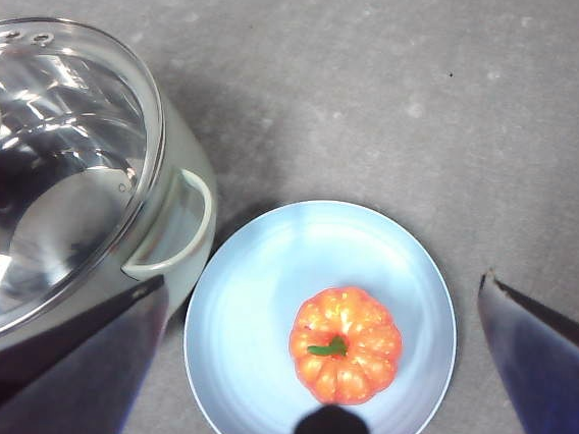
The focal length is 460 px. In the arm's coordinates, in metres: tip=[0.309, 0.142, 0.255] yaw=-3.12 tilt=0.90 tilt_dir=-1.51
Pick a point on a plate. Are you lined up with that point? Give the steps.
Plate: at (301, 250)
Going straight down, the gripper lands at: (333, 383)
Error right in the picture: about -0.027 m
Error up in the picture: about 0.112 m
Picture right, in the arm's axes = (cos(yaw), sin(yaw)) = (cos(-3.12), sin(-3.12)) = (-1.000, -0.022)
Picture up, in the arm's axes = (-sin(yaw), cos(yaw)) = (0.022, -1.000)
Move = error right * picture right + error up * picture up = -0.027 * (-1.000, -0.022) + 0.112 * (0.022, -1.000) = (0.029, -0.111) m
Target = tip + move = (0.309, 0.142) + (0.029, -0.111) = (0.338, 0.031) m
Length of the move = sqrt(0.029^2 + (-0.111)^2) = 0.115 m
Lined up (within 0.02 m)? 0.115 >= 0.02, so no
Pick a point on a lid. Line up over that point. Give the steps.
Lid: at (76, 130)
Going straight down, the gripper lands at: (333, 383)
Error right in the picture: about -0.211 m
Error up in the picture: about 0.195 m
Picture right, in the arm's axes = (cos(yaw), sin(yaw)) = (cos(-3.12), sin(-3.12)) = (-1.000, -0.022)
Picture up, in the arm's axes = (-sin(yaw), cos(yaw)) = (0.022, -1.000)
Move = error right * picture right + error up * picture up = -0.211 * (-1.000, -0.022) + 0.195 * (0.022, -1.000) = (0.215, -0.190) m
Target = tip + move = (0.309, 0.142) + (0.215, -0.190) = (0.524, -0.048) m
Length of the move = sqrt(0.215^2 + (-0.190)^2) = 0.287 m
Lined up before moving (within 0.02 m)? 0.287 >= 0.02, so no
